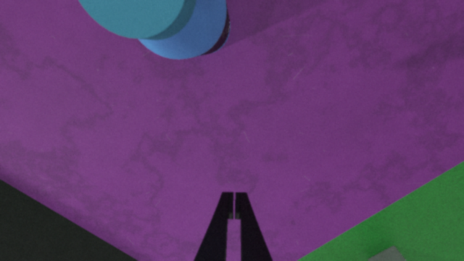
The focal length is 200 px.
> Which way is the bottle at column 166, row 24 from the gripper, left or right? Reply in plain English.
Hmm, left.
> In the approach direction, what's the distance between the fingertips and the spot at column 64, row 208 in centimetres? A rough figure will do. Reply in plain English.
I'd say 11 centimetres.
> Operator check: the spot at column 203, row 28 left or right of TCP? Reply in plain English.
Left!
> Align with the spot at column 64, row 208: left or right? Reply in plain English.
For the spot at column 64, row 208, it's left.
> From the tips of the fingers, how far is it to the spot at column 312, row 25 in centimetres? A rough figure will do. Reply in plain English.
The spot at column 312, row 25 is 15 centimetres away.
